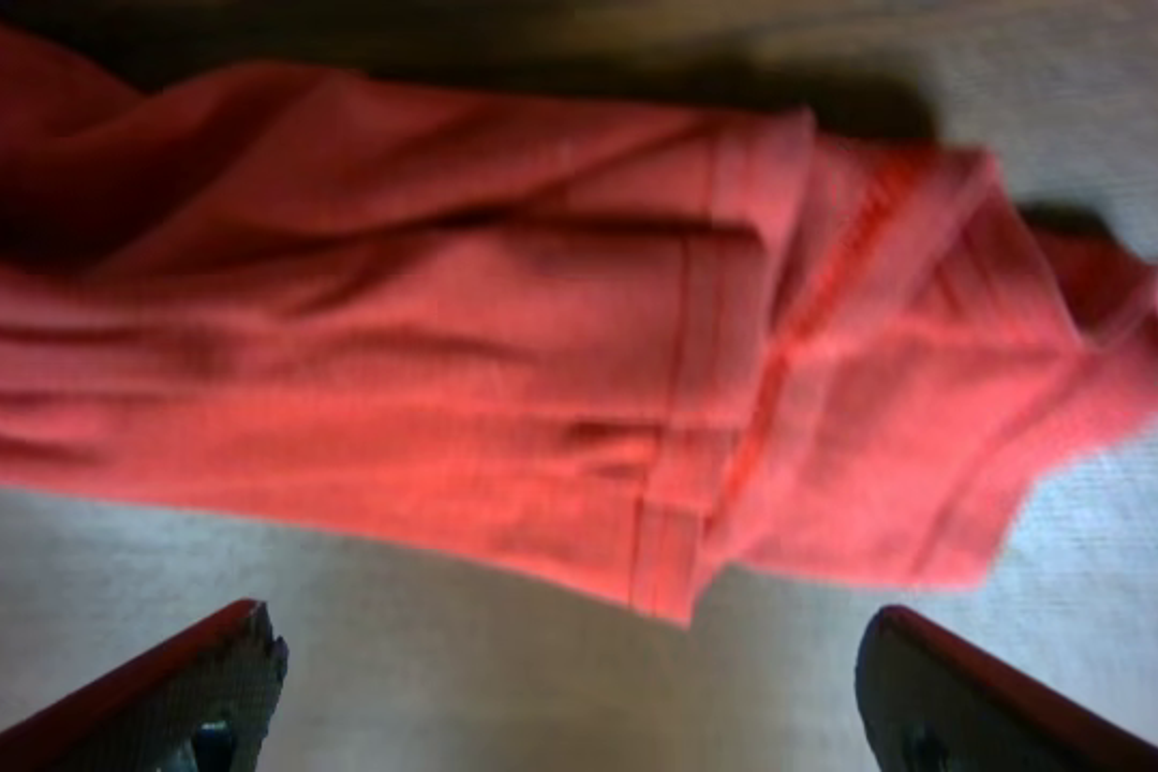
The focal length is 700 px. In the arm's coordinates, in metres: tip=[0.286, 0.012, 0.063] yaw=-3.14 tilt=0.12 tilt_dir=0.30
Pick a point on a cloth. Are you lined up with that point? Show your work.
Cloth: at (610, 346)
Where the gripper would land: (598, 447)
Error right in the image: about 0.002 m
Error up in the image: about 0.023 m
Image right, in the arm's axes = (cos(yaw), sin(yaw)) = (cos(-3.14), sin(-3.14)) = (-1.000, -0.002)
Image up, in the arm's axes = (-sin(yaw), cos(yaw)) = (0.002, -1.000)
Move = error right * image right + error up * image up = 0.002 * (-1.000, -0.002) + 0.023 * (0.002, -1.000) = (-0.002, -0.023) m
New position = tip + move = (0.286, 0.012) + (-0.002, -0.023) = (0.284, -0.011) m
Length of the move = sqrt((-0.002)^2 + (-0.023)^2) = 0.023 m
Lined up (within 0.02 m)? 0.023 >= 0.02, so no
